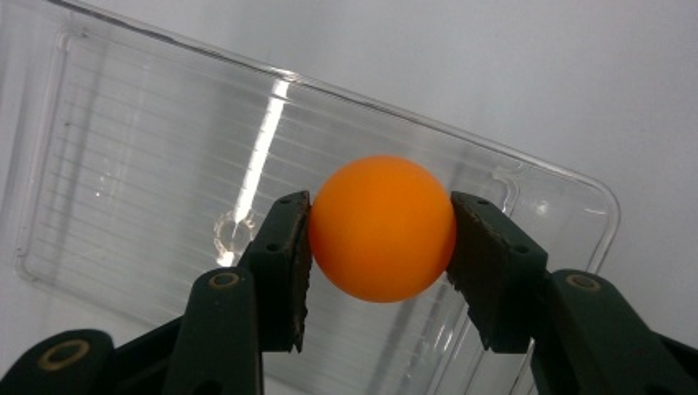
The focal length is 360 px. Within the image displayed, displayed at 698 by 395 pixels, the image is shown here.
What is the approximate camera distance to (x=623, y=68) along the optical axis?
6.42 inches

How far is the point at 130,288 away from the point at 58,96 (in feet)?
0.39

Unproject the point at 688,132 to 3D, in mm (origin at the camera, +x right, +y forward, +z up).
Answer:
(156, 163, 30)

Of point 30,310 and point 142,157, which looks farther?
point 30,310

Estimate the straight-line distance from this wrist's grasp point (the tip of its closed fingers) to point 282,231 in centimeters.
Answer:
4.4

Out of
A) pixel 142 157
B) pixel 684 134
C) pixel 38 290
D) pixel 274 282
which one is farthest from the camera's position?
pixel 38 290

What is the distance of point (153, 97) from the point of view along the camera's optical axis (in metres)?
0.19

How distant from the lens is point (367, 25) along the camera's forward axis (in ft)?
0.58

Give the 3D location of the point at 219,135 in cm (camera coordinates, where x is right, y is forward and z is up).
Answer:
(-6.9, 19.1, 3.3)

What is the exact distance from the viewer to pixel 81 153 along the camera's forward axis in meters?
0.20

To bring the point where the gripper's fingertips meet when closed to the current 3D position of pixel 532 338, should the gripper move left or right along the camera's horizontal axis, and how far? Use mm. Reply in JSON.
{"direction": "right", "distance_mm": 26}

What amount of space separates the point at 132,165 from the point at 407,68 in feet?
0.52

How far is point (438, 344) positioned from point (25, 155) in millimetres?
261

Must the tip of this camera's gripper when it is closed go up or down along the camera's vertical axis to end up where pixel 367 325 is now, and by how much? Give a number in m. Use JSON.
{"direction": "down", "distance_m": 0.062}

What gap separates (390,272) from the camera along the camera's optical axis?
3.10 inches

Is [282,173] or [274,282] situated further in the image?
[282,173]

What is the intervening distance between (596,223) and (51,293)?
1.029 feet

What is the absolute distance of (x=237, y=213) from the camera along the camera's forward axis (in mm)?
195

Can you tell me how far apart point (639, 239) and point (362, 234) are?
0.546 ft

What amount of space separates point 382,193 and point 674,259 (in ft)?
0.58

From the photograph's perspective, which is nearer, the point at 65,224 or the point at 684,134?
the point at 684,134

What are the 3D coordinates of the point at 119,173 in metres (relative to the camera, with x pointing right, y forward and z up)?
(-0.131, 0.202, 0.014)

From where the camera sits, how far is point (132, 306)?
214 millimetres

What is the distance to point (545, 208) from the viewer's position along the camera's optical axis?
17.5 cm

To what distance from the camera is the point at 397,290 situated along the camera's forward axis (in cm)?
8.1

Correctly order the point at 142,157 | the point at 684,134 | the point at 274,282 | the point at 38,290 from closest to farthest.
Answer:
the point at 274,282, the point at 684,134, the point at 142,157, the point at 38,290

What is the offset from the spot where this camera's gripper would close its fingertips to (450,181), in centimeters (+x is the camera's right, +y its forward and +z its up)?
(4.1, 6.5, 1.5)
